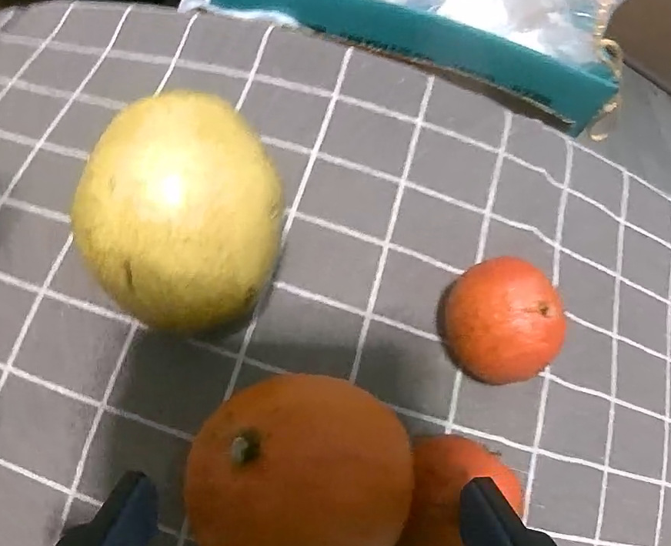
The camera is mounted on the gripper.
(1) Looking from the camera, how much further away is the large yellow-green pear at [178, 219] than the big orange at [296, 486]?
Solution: 26mm
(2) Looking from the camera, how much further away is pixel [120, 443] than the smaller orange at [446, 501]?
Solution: 21mm
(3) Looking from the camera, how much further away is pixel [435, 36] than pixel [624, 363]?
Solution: 143mm
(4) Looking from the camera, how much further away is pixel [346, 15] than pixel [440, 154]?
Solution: 122mm
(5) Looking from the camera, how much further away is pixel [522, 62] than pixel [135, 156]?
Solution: 217mm
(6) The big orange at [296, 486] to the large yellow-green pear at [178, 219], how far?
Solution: 75mm
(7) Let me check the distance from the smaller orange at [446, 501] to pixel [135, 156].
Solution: 130mm
